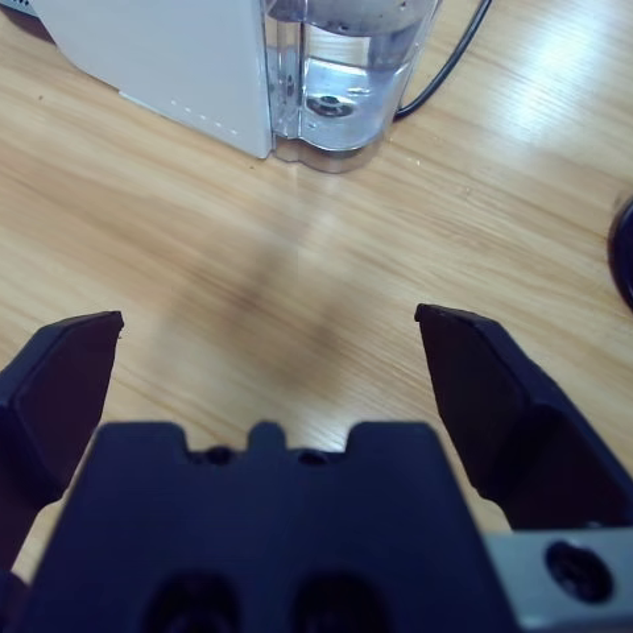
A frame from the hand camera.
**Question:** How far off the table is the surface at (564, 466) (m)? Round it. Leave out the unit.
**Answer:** 0.18

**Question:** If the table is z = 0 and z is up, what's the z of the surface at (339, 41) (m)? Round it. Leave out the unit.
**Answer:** 0.10

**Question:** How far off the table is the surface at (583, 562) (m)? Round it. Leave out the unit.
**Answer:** 0.20

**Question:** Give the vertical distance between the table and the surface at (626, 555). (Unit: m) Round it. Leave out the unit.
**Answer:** 0.20

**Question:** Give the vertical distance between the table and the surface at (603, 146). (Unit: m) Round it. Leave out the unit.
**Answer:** 0.00

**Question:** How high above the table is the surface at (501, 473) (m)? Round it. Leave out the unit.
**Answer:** 0.16

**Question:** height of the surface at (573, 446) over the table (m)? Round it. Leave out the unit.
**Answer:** 0.18

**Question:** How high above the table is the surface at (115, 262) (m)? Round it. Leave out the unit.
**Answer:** 0.00

